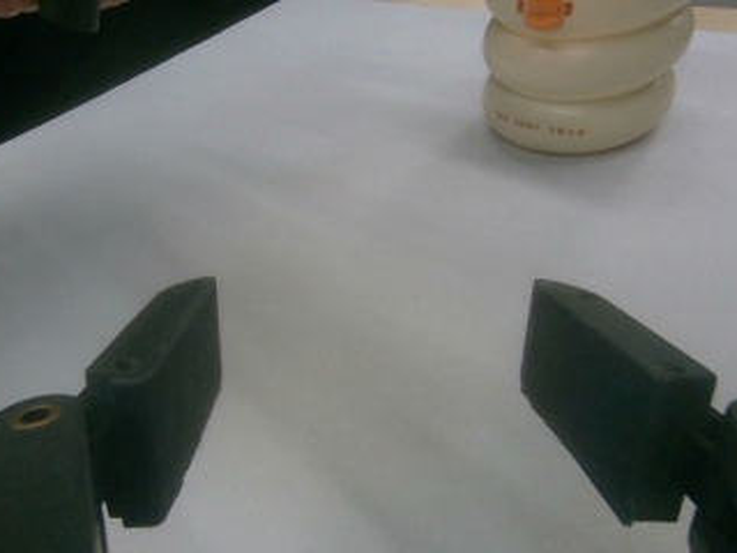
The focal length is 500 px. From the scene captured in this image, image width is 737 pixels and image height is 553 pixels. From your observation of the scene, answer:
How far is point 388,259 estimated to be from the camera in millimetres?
255

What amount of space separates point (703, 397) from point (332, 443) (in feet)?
0.455

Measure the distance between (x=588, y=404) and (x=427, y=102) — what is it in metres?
0.312

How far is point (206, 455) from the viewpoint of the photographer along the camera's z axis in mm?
192

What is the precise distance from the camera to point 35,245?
311mm

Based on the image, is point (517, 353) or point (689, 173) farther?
point (689, 173)

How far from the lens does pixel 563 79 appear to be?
25.8 cm

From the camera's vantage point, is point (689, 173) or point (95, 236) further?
point (95, 236)

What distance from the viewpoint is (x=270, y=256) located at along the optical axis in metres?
0.270

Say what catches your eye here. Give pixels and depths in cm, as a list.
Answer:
- pot (581,88): 25.9 cm

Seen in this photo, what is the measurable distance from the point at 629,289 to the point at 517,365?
6.3 cm

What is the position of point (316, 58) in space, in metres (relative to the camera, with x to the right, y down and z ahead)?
(-0.048, -0.198, 0.452)

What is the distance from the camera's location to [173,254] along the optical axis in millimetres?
283

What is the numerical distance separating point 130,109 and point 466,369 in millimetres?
397

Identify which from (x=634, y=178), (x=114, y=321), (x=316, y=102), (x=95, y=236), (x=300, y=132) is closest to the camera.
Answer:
(x=114, y=321)

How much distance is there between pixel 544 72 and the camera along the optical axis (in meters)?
0.261

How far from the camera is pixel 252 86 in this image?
0.432 meters

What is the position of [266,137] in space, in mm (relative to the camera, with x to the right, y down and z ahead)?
(-76, -103, 364)
